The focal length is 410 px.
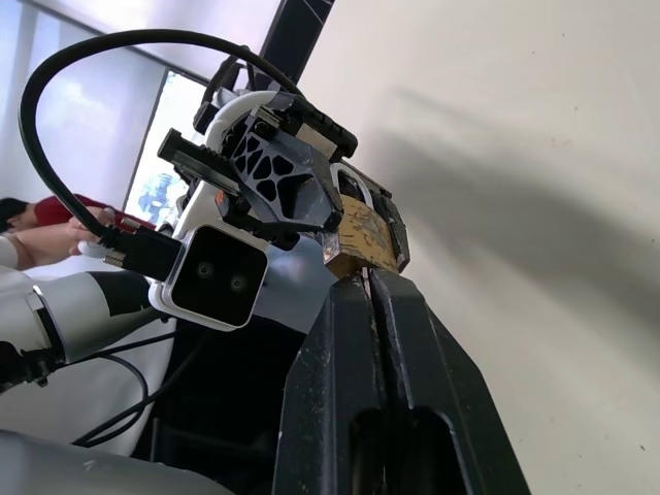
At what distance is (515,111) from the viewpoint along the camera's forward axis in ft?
0.745

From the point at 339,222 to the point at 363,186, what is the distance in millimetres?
52

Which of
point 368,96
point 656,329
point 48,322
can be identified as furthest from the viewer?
point 368,96

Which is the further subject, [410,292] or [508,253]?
[508,253]

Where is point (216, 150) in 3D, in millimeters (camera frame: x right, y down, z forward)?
(-43, -38, 159)

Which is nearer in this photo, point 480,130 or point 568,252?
point 568,252

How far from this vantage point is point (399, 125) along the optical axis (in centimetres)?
33.4

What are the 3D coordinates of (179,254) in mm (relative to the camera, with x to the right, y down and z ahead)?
(-66, 3, 184)

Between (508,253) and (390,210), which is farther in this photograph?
(508,253)

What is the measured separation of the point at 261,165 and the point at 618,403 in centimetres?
15.5

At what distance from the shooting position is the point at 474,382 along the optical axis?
63 mm

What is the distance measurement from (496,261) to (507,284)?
15mm

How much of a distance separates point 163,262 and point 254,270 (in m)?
0.041

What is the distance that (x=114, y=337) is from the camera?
315mm

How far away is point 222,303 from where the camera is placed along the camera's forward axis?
0.186 m

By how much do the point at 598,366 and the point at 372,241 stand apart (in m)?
0.117

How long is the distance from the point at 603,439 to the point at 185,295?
17.6 centimetres

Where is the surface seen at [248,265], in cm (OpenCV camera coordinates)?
(-3.6, 0.9, 19.1)

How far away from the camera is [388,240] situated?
0.119m

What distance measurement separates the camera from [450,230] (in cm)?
24.8

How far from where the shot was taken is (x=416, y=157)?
0.301 m

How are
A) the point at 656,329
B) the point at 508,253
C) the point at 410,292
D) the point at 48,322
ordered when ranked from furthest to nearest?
the point at 48,322 → the point at 508,253 → the point at 656,329 → the point at 410,292

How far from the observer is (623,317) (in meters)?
0.154
